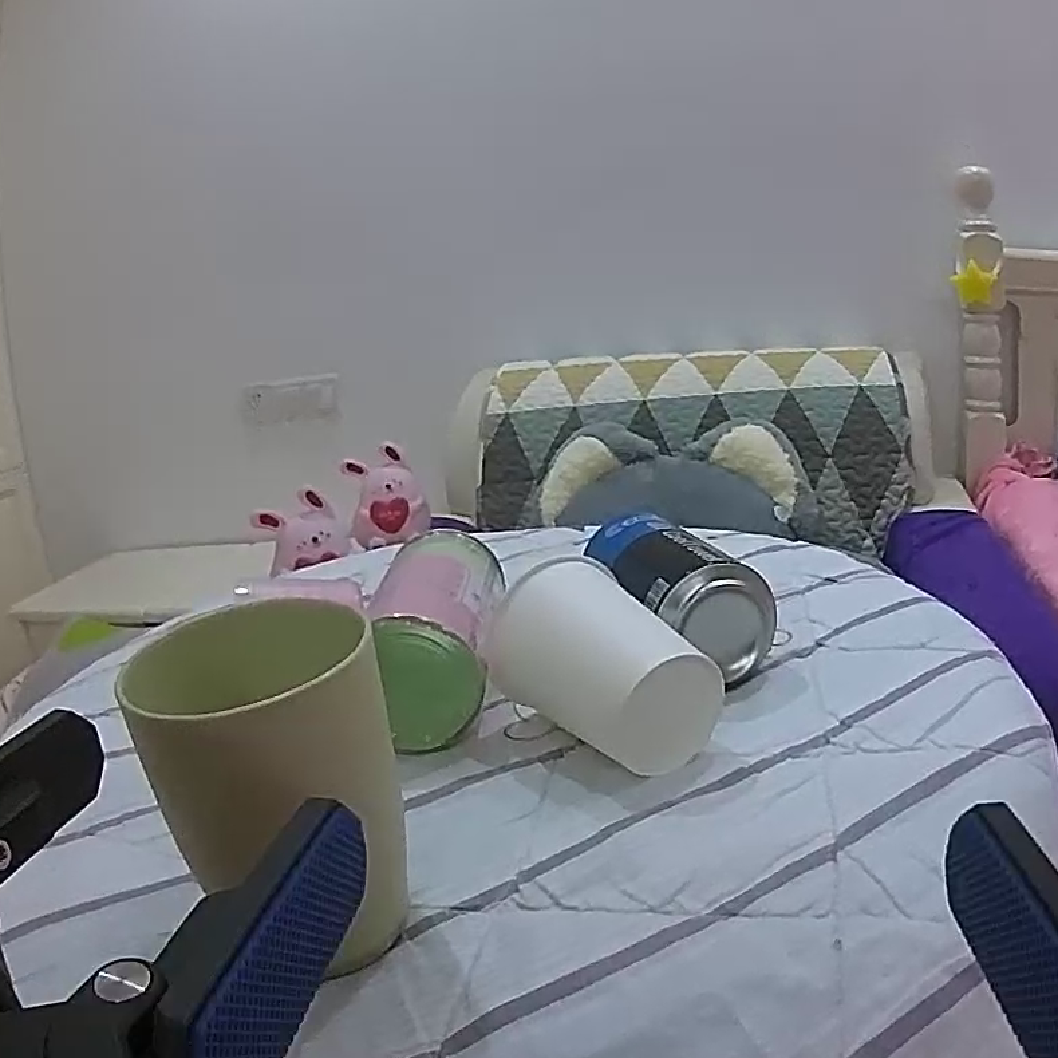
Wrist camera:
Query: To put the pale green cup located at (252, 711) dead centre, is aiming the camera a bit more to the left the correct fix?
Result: Yes.
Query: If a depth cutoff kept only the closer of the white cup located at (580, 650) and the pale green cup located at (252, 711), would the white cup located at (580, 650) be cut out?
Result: Yes.
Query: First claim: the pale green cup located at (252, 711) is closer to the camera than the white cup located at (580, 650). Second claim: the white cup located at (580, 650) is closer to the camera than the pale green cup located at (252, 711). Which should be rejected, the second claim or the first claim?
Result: The second claim.
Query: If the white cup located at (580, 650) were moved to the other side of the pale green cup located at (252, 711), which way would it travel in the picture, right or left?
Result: Left.
